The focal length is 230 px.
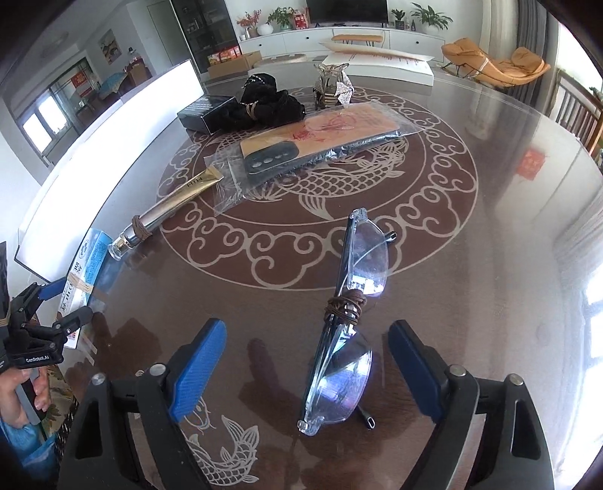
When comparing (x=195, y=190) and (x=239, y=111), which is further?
(x=239, y=111)

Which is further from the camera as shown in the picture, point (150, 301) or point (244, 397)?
point (150, 301)

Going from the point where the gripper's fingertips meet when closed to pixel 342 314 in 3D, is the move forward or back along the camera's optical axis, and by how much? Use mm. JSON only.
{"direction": "back", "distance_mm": 21}

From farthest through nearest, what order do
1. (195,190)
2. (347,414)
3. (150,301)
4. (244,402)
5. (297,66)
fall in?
1. (297,66)
2. (195,190)
3. (150,301)
4. (244,402)
5. (347,414)

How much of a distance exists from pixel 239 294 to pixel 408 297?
11.0 cm

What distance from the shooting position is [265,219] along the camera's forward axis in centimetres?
17.8

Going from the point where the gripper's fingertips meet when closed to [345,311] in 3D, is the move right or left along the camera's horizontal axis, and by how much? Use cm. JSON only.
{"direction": "right", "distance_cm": 1.8}

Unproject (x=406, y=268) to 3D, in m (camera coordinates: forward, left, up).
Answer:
(0.142, -0.066, -0.006)

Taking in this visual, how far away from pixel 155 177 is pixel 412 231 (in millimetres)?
306

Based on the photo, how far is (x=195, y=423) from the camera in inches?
4.42

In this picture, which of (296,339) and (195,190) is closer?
(296,339)

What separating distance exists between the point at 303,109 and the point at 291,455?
303 mm

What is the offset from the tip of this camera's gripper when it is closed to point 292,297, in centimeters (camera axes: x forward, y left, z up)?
(1.6, 0.9, 1.2)

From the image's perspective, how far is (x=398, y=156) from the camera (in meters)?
0.191

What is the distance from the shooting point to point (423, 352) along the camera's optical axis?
7.9cm

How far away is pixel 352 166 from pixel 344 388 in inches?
6.86

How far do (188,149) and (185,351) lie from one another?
0.288m

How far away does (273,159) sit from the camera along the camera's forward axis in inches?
7.66

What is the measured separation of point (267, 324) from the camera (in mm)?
139

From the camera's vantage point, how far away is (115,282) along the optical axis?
0.586ft

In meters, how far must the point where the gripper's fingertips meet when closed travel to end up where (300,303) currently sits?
0.017

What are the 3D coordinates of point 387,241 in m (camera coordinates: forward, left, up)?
(0.149, -0.055, 0.012)

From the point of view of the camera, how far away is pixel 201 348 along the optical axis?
85 millimetres

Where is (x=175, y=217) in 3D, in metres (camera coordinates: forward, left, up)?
(0.201, 0.128, 0.041)

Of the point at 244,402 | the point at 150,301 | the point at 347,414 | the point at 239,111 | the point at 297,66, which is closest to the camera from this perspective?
the point at 347,414

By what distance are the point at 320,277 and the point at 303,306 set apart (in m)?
0.021

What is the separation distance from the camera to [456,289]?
12.8 cm
